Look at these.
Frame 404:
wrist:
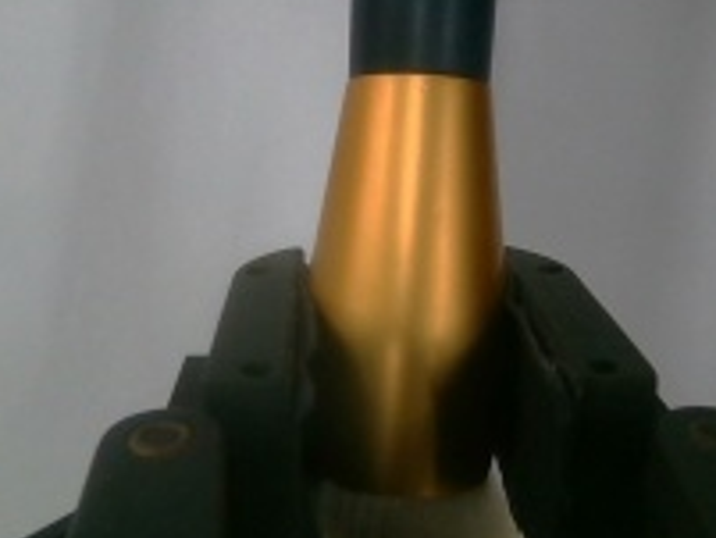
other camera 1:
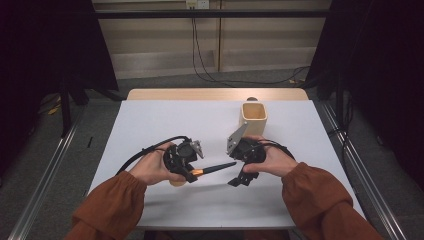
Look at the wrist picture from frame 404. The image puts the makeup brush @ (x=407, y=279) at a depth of 74 millimetres.
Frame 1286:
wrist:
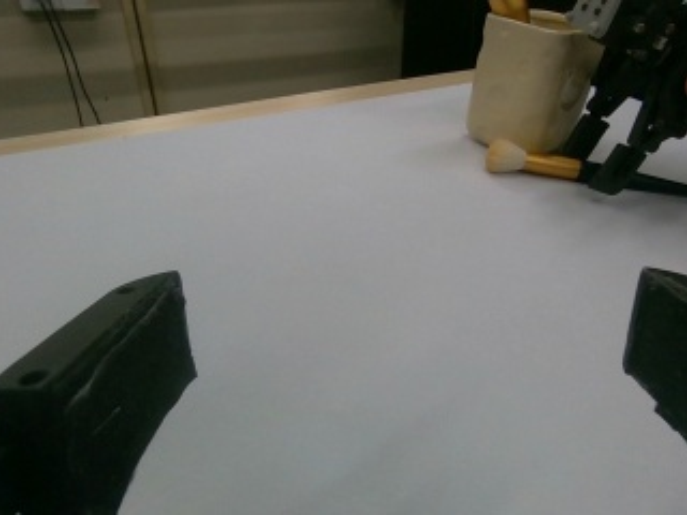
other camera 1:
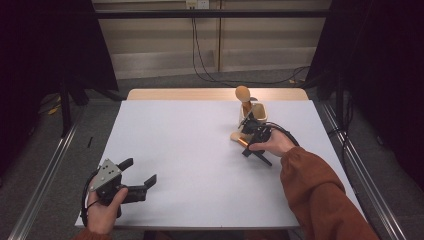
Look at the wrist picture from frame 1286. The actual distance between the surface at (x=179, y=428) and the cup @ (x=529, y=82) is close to 351 millimetres.
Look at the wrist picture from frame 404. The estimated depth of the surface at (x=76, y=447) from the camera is 159 millimetres.
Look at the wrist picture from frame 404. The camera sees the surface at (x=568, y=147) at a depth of 172 millimetres.
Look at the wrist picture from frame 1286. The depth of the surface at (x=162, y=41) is 1375 millimetres.
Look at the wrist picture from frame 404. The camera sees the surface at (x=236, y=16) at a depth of 166 millimetres.
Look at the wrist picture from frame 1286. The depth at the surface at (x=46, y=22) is 1190 millimetres.
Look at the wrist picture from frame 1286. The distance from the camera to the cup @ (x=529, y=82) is 370 millimetres.
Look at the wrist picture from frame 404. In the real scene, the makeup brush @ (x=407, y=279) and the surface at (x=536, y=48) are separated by 116 millimetres, point to point.
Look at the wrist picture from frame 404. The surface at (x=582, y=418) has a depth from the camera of 67 millimetres.
